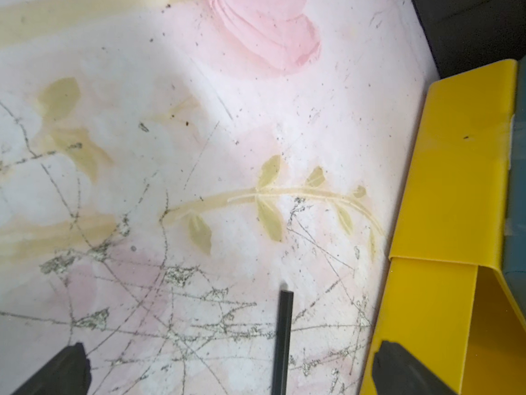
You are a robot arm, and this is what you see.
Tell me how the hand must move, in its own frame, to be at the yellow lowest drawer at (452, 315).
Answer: 5.9 in to the right, 3.0 in down and 3.4 in forward
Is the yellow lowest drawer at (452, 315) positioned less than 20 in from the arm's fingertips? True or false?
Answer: true
